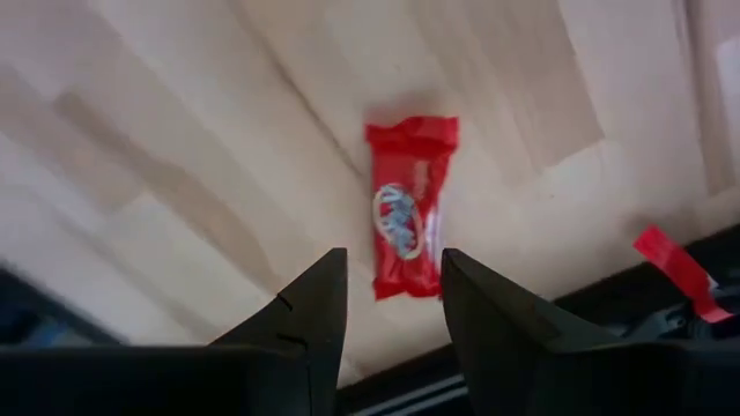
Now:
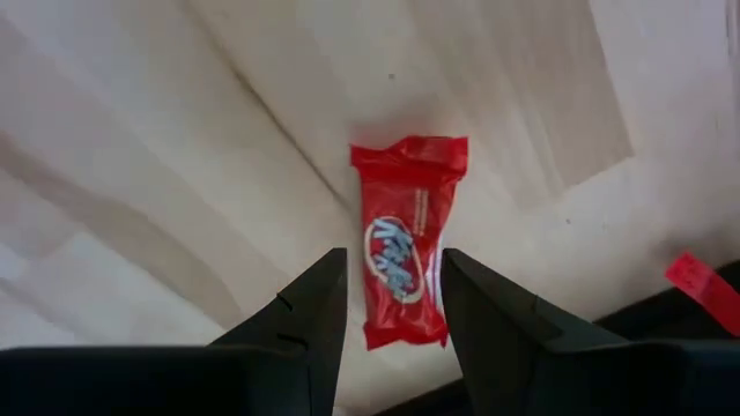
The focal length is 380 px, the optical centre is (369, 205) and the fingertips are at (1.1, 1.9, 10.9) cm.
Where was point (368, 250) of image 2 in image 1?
[377, 212]
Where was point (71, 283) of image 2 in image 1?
[136, 238]
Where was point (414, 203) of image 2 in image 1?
[416, 172]
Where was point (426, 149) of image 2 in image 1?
[424, 127]
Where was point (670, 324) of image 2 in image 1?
[635, 291]
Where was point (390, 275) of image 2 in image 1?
[395, 235]
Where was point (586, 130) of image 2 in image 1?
[563, 116]
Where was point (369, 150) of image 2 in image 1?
[379, 128]
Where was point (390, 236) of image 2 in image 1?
[395, 200]
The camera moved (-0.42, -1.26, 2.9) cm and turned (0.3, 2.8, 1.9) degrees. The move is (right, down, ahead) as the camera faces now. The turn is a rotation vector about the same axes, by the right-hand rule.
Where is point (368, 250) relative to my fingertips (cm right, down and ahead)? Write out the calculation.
In image 1: (377, 212)
Lens distortion: small
Corrected for the turn = (377, 212) rotated by (-0.3, -2.8, -1.9) degrees = (359, 214)
Shift in y = 214 - 250 = -36 px
Pixels from centre = 214 - 205 = 9 px
Depth = (focal length * move down - pixels from centre * move ahead) / shift = (380 * (-1.26) - 9 * 2.9) / (-36) = (-478.8 - 26.1) / (-36) = -504.9 / (-36) = 14.0 cm
Right of the camera = (x - centre x) * depth / focal length = (368 - 369) * 14.0 / 380 = 0.0 cm
Down from the camera = (y - centre y) * depth / focal length = (250 - 205) * 14.0 / 380 = 1.7 cm
Offset = (right, down, depth) - fingertips = (0.0, 1.7, 14.0) - (1.1, 1.9, 10.9) = (-1.1, -0.2, 3.1) cm
Between the fingers? no
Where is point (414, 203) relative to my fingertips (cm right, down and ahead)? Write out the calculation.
In image 1: (416, 172)
Lens distortion: small
Corrected for the turn = (416, 172) rotated by (-0.3, -2.8, -1.9) degrees = (396, 173)
Shift in y = 173 - 203 = -30 px
Pixels from centre = 173 - 205 = -32 px
Depth = (focal length * move down - pixels from centre * move ahead) / shift = (380 * (-1.26) - (-32) * 2.9) / (-30) = (-478.8 - (-92.8)) / (-30) = -386 / (-30) = 12.9 cm
Right of the camera = (x - centre x) * depth / focal length = (414 - 369) * 12.9 / 380 = 1.5 cm
Down from the camera = (y - centre y) * depth / focal length = (203 - 205) * 12.9 / 380 = -0.1 cm
Offset = (right, down, depth) - fingertips = (1.5, -0.1, 12.9) - (1.1, 1.9, 10.9) = (0.4, -2.0, 2.0) cm
Between the fingers? no
